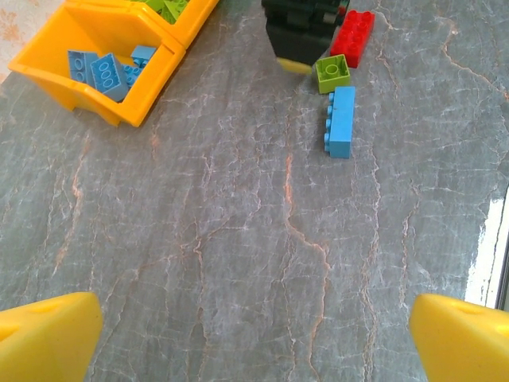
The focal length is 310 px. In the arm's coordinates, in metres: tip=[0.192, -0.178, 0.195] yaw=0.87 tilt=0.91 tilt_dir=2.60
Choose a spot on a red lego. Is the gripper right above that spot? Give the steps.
Red lego: at (355, 29)
Where the gripper would land: (304, 328)
Gap right in the image ≈ 0.084 m
Gap up in the image ≈ 0.307 m
Image right, in the arm's axes = (cos(yaw), sin(yaw)) = (cos(0.87), sin(0.87)) = (0.645, 0.764)
Image up, in the arm's axes = (-sin(yaw), cos(yaw)) = (-0.764, 0.645)
Move = gap right × image right + gap up × image up = 0.084 × (0.645, 0.764) + 0.307 × (-0.764, 0.645) = (-0.180, 0.262) m
New position = tip + move = (0.192, -0.178) + (-0.180, 0.262) = (0.012, 0.084) m
Length of the move = √((-0.180)² + 0.262²) = 0.318 m
Lined up (within 0.02 m)? 0.318 ≥ 0.02, so no
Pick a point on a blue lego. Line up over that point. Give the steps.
Blue lego: at (339, 111)
Where the gripper would land: (304, 328)
Gap right in the image ≈ 0.051 m
Gap up in the image ≈ 0.189 m
Image right, in the arm's axes = (cos(yaw), sin(yaw)) = (cos(0.87), sin(0.87)) = (0.645, 0.764)
Image up, in the arm's axes = (-sin(yaw), cos(yaw)) = (-0.764, 0.645)
Move = gap right × image right + gap up × image up = 0.051 × (0.645, 0.764) + 0.189 × (-0.764, 0.645) = (-0.112, 0.161) m
New position = tip + move = (0.192, -0.178) + (-0.112, 0.161) = (0.080, -0.017) m
Length of the move = √((-0.112)² + 0.161²) = 0.196 m
Lined up to begin with (within 0.02 m)? 0.196 ≥ 0.02, so no
